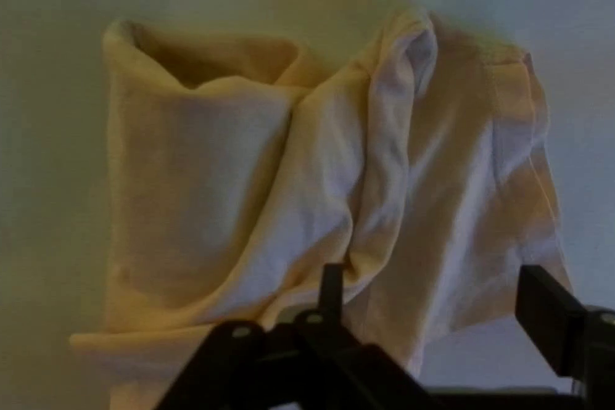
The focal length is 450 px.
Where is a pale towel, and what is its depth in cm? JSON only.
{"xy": [290, 167], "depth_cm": 19.7}
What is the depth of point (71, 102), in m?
0.230
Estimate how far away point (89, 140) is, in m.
0.238
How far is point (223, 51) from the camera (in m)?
0.209
